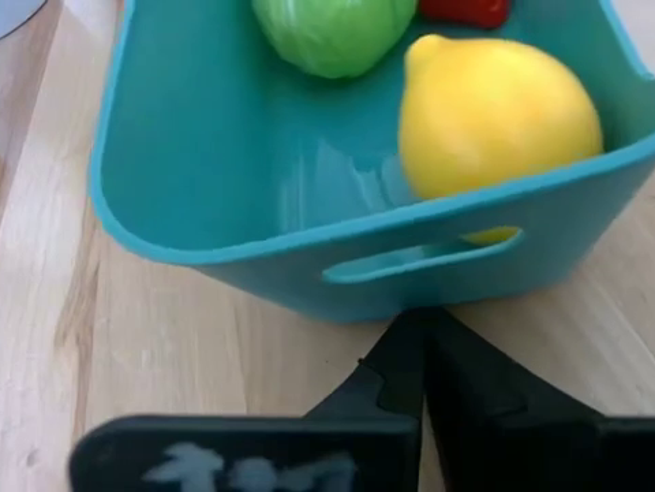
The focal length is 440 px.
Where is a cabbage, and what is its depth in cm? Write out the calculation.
Location: (330, 36)
Endpoints: (268, 39), (399, 39)
Apparent size = 399 - 268 = 131 px
Real size ≈ 4.4 cm
Depth = focal length * real size / apparent size = 440 * 4.4 / 131 = 14.8 cm
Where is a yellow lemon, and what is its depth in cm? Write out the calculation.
Location: (498, 114)
Endpoints: (399, 124), (578, 81)
Apparent size = sqrt((578 - 399)^2 + (124 - 81)^2) = 184 px
Real size ≈ 3.9 cm
Depth = focal length * real size / apparent size = 440 * 3.9 / 184 = 9.3 cm
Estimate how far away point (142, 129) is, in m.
0.095
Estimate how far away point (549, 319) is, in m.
0.106
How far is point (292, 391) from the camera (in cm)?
11.1
